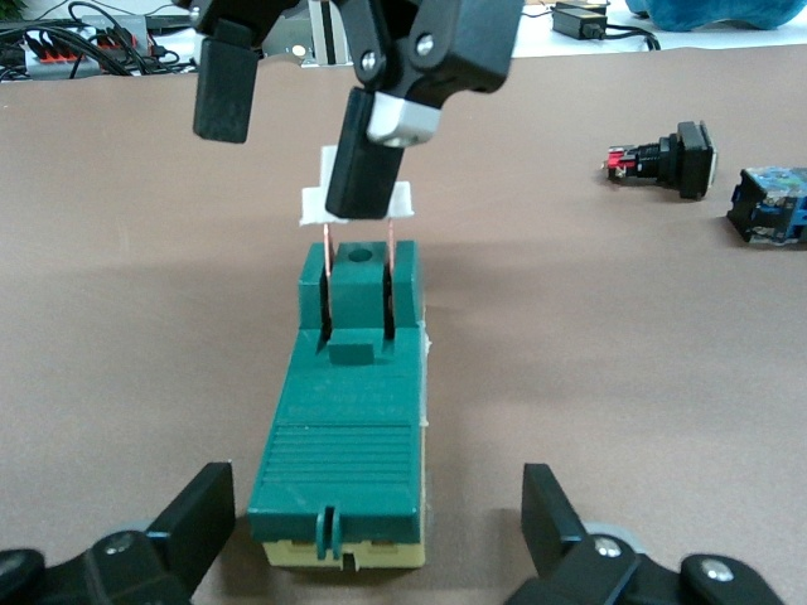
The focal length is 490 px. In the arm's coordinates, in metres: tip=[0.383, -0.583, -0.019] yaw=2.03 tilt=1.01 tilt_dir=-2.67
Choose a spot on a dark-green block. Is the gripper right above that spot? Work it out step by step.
Dark-green block: at (347, 429)
Where the gripper would land: (376, 492)
Error right in the picture ~ -0.004 m
Error up in the picture ~ -0.006 m, after correcting for the viewing angle (in raw pixels, the point is above the landing spot)
Picture right, in the arm's axes = (cos(yaw), sin(yaw)) = (cos(2.03), sin(2.03)) = (-0.443, 0.896)
Picture up, in the arm's axes = (-sin(yaw), cos(yaw)) = (-0.896, -0.443)
Move = error right * picture right + error up * picture up = -0.004 * (-0.443, 0.896) + (-0.006) * (-0.896, -0.443) = (0.007, -0.001) m
New position = tip + move = (0.383, -0.583) + (0.007, -0.001) = (0.390, -0.584) m
Length of the move = sqrt(0.007**2 + (-0.001)**2) = 0.007 m
Lined up (within 0.02 m)? 0.007 < 0.02, so yes
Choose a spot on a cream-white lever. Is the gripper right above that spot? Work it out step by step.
Cream-white lever: at (400, 202)
Where the gripper would land: (376, 492)
Error right in the picture ~ 0.012 m
Error up in the picture ~ 0.069 m
Picture right, in the arm's axes = (cos(yaw), sin(yaw)) = (cos(2.03), sin(2.03)) = (-0.443, 0.896)
Picture up, in the arm's axes = (-sin(yaw), cos(yaw)) = (-0.896, -0.443)
Move = error right * picture right + error up * picture up = 0.012 * (-0.443, 0.896) + 0.069 * (-0.896, -0.443) = (-0.067, -0.020) m
New position = tip + move = (0.383, -0.583) + (-0.067, -0.020) = (0.316, -0.603) m
Length of the move = sqrt((-0.067)**2 + (-0.020)**2) = 0.070 m
Lined up (within 0.02 m)? 0.070 >= 0.02, so no
